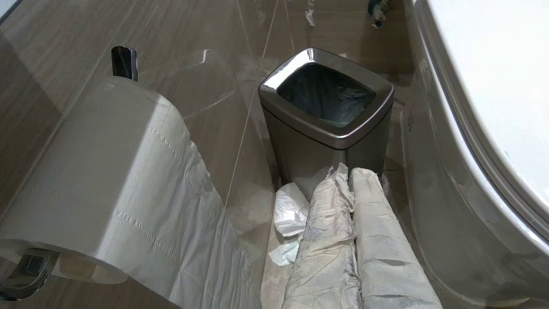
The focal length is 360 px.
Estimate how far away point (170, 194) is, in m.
0.227
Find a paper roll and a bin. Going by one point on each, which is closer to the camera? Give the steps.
Paper roll: pixel (119, 205), depth: about 18.3 cm
Bin: pixel (325, 97), depth: about 75.1 cm
Compare the depths: 18.3 < 75.1
Answer: paper roll
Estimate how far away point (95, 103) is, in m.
0.195
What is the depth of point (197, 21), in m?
0.438
